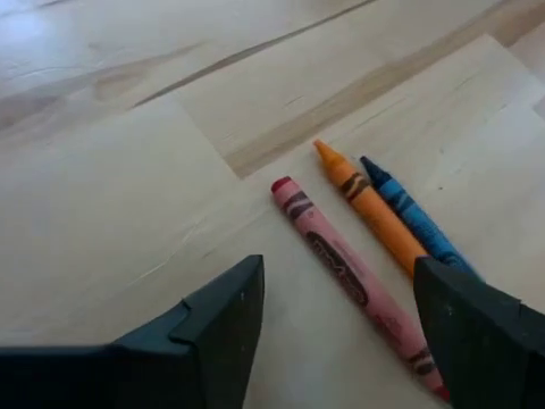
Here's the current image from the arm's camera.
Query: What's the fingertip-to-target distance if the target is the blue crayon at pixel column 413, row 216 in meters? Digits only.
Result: 0.036
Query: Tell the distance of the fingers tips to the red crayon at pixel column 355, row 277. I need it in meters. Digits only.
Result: 0.009
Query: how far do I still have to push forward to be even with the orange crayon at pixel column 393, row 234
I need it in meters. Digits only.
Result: 0.016
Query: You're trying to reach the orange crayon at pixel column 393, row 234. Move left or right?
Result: right
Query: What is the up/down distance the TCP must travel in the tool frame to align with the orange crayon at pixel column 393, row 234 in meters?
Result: 0.005 up
